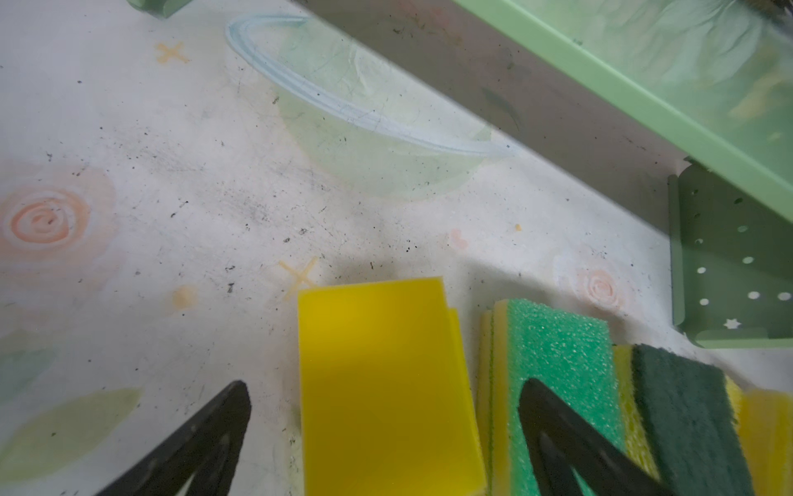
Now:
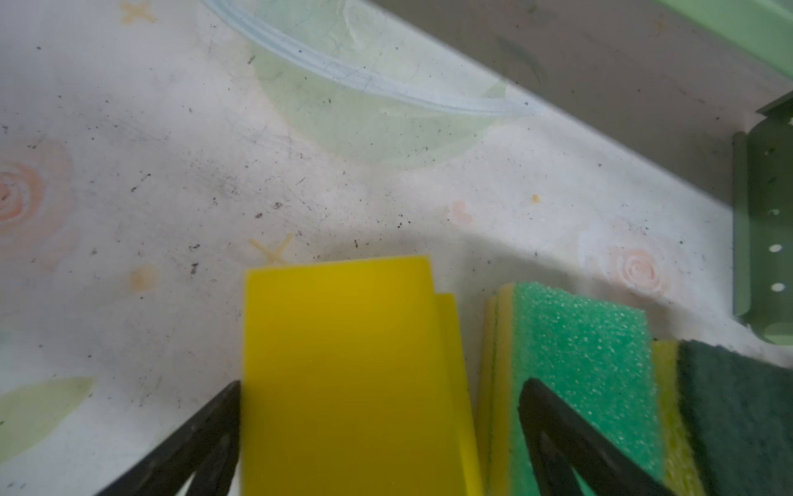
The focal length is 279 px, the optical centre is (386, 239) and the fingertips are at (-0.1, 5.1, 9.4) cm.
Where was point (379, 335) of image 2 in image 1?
[410, 343]
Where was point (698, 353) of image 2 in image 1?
[646, 354]
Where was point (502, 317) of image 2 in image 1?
[498, 328]
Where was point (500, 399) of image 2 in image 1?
[499, 395]
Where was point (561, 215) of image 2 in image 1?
[538, 242]
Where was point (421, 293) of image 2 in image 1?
[438, 309]
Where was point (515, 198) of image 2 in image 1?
[502, 226]
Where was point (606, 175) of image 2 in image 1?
[572, 208]
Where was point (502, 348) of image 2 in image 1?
[499, 353]
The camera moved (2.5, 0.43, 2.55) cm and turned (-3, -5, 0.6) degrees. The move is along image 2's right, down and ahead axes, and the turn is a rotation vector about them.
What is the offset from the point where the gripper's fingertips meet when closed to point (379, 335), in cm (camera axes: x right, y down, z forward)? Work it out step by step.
Match in image 1: (410, 343)
Lens distortion: small
Without the rotation = (410, 343) rotated by (3, 5, -0.6) degrees = (435, 327)
Disparity in x = 435 - 379 = 56 px
Pixels from centre = 435 - 386 = 49 px
Depth = (focal length * move right - pixels from centre * move ahead) / disparity = (279 * 2.5 - 49 * 2.55) / 56 = (697.5 - 124.95) / 56 = 572.55 / 56 = 10.2 cm
Right of the camera: about -0.2 cm
Down from the camera: about 3.3 cm
Offset = (right, down, depth) - fingertips = (-0.2, 3.3, 10.2) - (-0.1, 5.1, 9.4) = (-0.1, -1.8, 0.8) cm
Between the fingers? no
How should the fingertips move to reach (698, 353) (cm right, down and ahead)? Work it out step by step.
Match in image 1: (646, 354)
Lens distortion: small
Without the rotation = (646, 354) rotated by (3, 5, -0.6) degrees = (691, 344)
Disparity in y = 344 - 353 = -9 px, too small to triangulate
Estimated depth: about 12.6 cm
Right of the camera: about 14.1 cm
Down from the camera: about 4.8 cm
Offset = (right, down, depth) - fingertips = (14.1, 4.8, 12.6) - (-0.1, 5.1, 9.4) = (14.2, -0.3, 3.2) cm
Between the fingers? no
